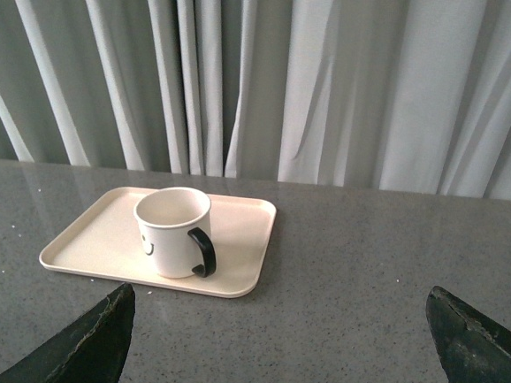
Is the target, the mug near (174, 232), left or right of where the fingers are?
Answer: left
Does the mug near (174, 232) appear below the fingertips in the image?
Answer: no
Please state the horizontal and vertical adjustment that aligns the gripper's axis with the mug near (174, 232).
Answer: left: 9.7 cm / down: 14.7 cm
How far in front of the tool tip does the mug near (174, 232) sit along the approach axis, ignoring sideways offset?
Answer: 26.3 cm
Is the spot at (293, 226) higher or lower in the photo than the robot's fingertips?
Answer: higher
